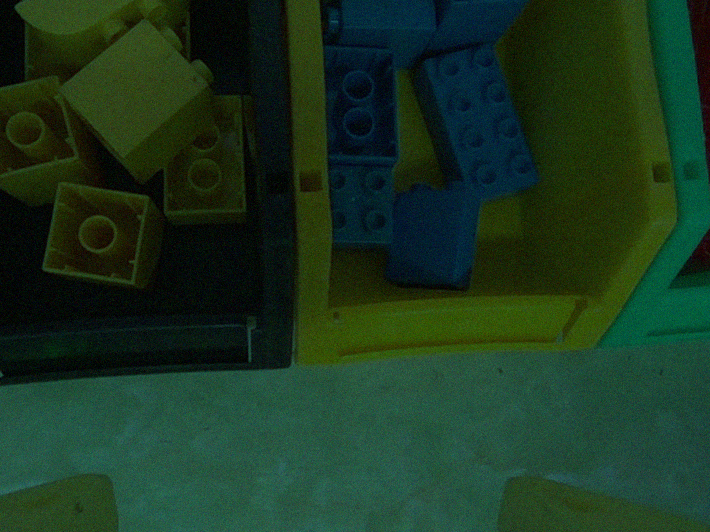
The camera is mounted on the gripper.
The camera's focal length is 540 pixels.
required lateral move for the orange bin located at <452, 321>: right
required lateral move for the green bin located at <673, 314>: right
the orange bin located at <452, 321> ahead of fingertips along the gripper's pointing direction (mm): 102
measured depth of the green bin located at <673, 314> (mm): 207
